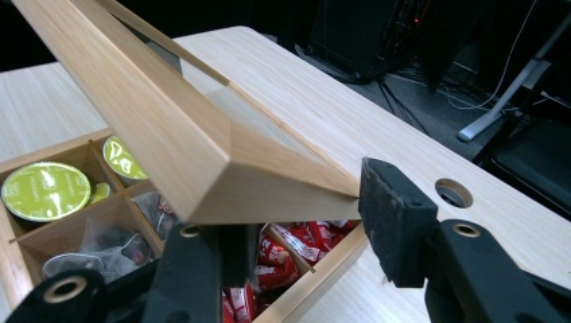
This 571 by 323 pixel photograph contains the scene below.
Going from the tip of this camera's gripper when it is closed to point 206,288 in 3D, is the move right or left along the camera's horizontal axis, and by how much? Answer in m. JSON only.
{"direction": "left", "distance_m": 0.023}

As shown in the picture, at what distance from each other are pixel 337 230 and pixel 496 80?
2.123 metres

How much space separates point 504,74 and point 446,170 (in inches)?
72.13

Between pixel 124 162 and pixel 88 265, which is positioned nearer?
pixel 88 265

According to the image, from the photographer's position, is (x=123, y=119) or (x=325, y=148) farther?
(x=325, y=148)

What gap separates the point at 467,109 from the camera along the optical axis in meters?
1.790

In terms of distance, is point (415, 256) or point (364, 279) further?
point (364, 279)

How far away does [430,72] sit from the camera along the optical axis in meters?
1.676

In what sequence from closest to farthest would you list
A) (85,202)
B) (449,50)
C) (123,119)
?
(123,119)
(85,202)
(449,50)

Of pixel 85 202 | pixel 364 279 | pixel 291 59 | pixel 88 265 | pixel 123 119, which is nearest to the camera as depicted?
pixel 123 119

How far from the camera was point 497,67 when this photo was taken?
182.0 cm

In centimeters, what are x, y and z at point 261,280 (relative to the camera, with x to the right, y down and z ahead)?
(-1.6, 8.3, 20.3)

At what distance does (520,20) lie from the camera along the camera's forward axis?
1.662m

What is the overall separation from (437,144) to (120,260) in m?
0.443

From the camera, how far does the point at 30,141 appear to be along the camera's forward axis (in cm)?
33.9

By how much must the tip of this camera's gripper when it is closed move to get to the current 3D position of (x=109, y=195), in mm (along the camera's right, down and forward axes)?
(-141, 20, 107)

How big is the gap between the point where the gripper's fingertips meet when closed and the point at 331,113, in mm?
372

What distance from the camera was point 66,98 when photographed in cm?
40.2

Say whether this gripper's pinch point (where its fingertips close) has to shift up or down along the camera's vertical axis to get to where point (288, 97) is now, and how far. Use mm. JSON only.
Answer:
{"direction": "up", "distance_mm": 112}

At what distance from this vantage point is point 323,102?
0.486 metres

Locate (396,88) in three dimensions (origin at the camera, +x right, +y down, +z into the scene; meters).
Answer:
(0.708, -0.464, 1.851)

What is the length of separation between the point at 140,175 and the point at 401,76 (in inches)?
79.89

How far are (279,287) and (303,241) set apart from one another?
4.8 centimetres

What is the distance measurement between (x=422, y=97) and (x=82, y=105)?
6.044 ft

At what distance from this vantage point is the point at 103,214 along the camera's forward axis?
8.70 inches

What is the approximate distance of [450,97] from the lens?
1.865 meters

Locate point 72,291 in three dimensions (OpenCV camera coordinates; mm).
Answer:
(-40, 25, 55)
